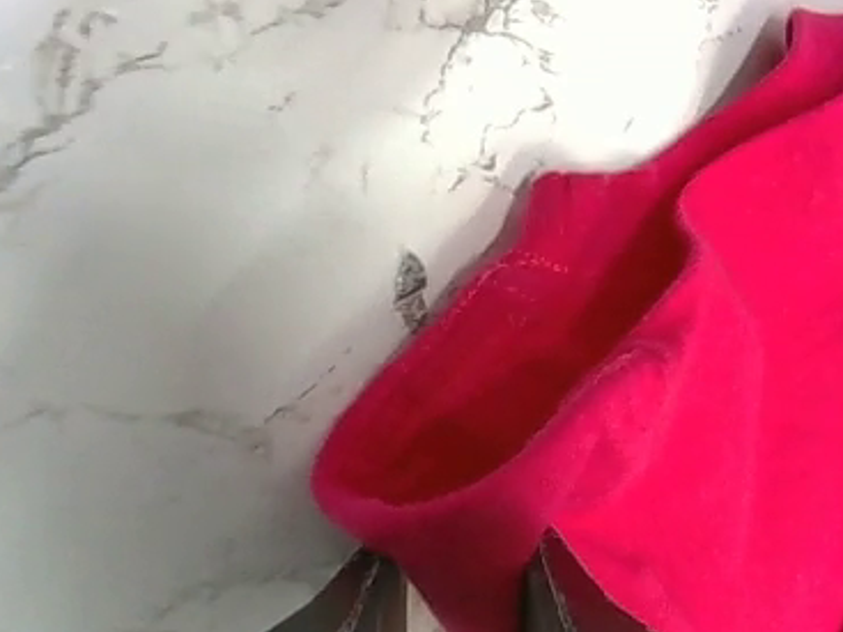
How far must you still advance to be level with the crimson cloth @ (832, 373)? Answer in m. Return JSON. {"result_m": 0.057}
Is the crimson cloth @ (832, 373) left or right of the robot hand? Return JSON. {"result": "right"}
